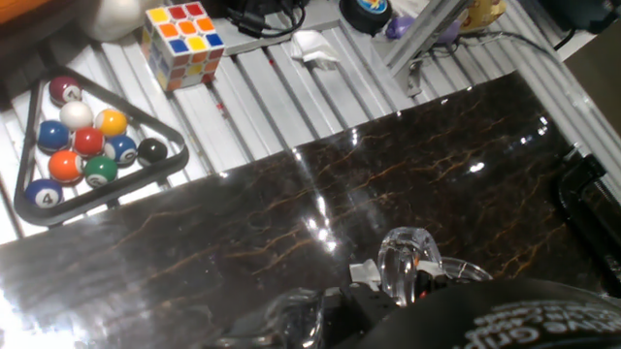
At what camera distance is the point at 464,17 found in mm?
679

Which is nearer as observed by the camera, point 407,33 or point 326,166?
point 326,166

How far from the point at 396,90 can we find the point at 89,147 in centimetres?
38.6

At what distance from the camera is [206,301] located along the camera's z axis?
36.4 cm

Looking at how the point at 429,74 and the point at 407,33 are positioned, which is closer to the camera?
the point at 407,33

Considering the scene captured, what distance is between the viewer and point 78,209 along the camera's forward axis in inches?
13.88

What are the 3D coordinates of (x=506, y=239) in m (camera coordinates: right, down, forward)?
(0.238, 0.078, 0.552)

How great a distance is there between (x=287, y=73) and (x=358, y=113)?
100 millimetres

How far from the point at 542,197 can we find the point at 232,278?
1.520ft

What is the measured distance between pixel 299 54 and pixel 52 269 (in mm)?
347

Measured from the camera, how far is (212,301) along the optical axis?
1.200ft

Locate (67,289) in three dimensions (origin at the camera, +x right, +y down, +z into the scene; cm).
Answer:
(-18.4, 8.3, 32.6)

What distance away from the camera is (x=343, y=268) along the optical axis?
434 millimetres

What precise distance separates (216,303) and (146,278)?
60 mm

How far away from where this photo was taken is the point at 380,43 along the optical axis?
2.037ft

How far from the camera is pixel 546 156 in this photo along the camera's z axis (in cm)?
67.0

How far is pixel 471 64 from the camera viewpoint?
0.702m

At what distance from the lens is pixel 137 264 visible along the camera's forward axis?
0.354 meters

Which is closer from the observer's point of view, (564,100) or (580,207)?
(580,207)

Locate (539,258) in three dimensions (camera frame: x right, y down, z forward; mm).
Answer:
(283, 103, 562)

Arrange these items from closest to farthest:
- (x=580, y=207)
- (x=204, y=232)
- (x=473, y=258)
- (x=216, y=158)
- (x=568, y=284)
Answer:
(x=204, y=232) → (x=216, y=158) → (x=473, y=258) → (x=568, y=284) → (x=580, y=207)

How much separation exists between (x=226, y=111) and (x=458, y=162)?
1.011ft

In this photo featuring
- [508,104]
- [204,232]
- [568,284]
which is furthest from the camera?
[508,104]
